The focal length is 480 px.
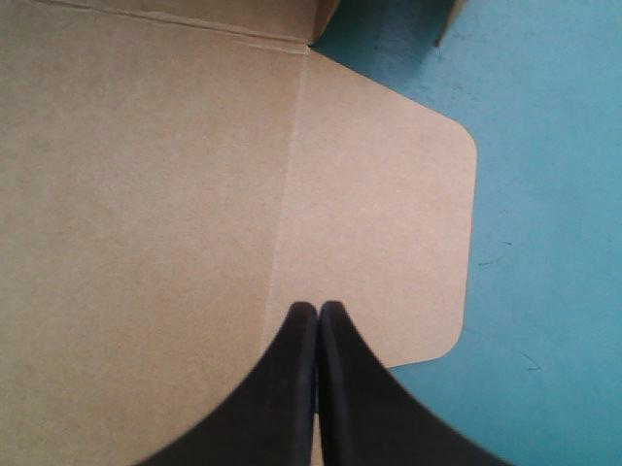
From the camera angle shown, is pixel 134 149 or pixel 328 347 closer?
pixel 328 347

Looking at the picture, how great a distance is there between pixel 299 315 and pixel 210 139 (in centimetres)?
15.8

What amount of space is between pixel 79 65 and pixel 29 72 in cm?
2.4

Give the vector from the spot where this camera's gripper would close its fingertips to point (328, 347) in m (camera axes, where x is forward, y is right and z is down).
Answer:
(-0.028, 0.002, -0.005)

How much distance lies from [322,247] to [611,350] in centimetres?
15.6

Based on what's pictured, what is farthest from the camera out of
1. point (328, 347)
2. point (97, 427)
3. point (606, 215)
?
point (606, 215)

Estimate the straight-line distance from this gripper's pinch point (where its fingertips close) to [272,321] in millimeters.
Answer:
115

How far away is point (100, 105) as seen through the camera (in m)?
0.244

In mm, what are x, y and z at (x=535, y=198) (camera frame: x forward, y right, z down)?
(255, 119, -6)

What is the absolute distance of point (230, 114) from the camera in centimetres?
24.9

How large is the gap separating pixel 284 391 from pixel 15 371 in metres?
0.199

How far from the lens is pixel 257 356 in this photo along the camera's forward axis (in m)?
0.230

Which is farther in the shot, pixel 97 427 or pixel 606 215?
pixel 606 215

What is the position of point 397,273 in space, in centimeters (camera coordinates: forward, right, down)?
(24.3, 4.4, 3.2)

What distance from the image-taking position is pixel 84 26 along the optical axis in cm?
25.0

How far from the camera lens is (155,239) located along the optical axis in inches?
9.29

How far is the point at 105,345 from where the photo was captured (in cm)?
22.6

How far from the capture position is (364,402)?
0.249 feet

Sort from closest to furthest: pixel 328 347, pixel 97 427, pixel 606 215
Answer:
pixel 328 347 → pixel 97 427 → pixel 606 215

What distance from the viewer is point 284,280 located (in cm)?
23.8

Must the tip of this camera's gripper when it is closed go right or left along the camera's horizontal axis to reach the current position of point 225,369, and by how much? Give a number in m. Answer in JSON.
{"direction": "left", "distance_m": 0.041}

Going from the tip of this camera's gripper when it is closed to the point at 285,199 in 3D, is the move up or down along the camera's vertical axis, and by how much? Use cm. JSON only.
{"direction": "up", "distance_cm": 3.8}

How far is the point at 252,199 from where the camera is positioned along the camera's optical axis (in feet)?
0.797

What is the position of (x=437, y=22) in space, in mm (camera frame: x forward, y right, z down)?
(267, 71, -104)

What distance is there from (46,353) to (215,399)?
8.1 centimetres

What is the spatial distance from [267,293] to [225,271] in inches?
0.92
